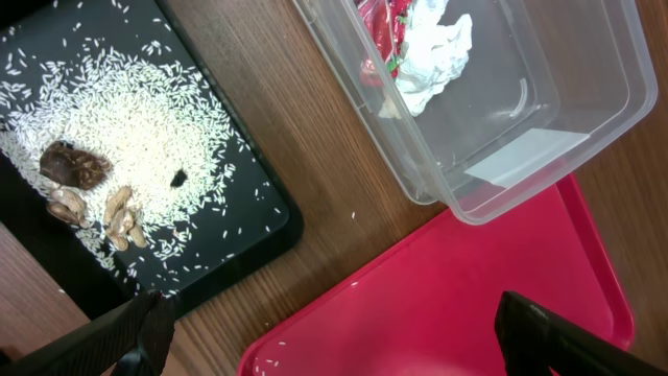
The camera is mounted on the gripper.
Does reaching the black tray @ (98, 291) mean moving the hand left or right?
left
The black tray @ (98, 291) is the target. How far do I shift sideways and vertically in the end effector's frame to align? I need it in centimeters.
left 20.7 centimeters, down 13.8 centimeters
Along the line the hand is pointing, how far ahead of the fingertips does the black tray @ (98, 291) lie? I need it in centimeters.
approx. 15.3 centimeters
